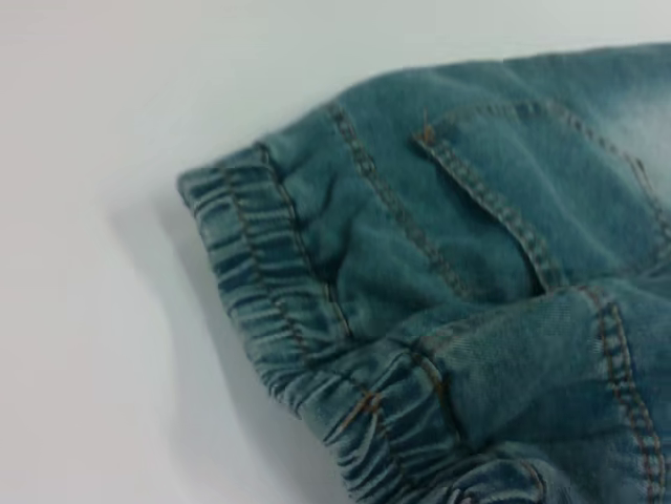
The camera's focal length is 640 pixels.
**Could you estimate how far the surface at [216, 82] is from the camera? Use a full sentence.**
The surface at [216, 82] is at a depth of 32.3 cm.

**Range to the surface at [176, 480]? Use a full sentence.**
The surface at [176, 480] has a depth from the camera of 20.8 cm.

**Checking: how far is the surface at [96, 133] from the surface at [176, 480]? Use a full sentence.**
The distance of the surface at [96, 133] from the surface at [176, 480] is about 15.6 cm.

